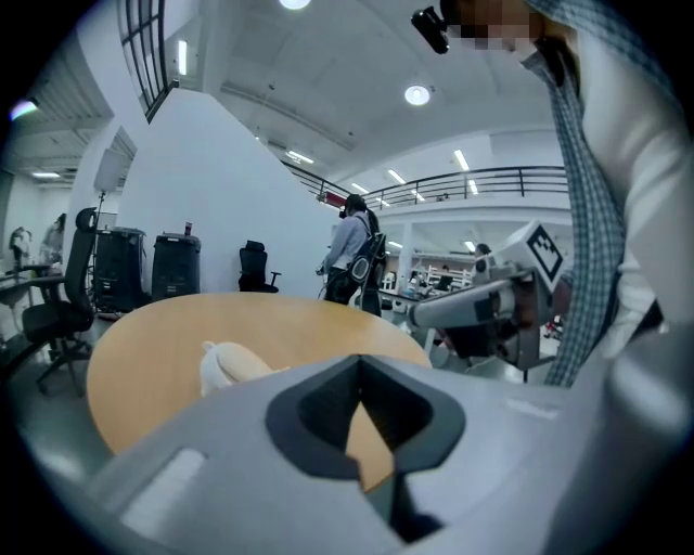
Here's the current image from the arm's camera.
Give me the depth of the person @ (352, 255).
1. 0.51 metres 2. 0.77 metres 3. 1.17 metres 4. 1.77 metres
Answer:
3
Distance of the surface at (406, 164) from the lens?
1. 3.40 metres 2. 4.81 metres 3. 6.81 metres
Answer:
2
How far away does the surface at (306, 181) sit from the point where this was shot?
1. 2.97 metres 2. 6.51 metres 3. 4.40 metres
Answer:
3
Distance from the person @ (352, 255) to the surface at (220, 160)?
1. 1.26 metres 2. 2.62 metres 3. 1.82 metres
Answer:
2
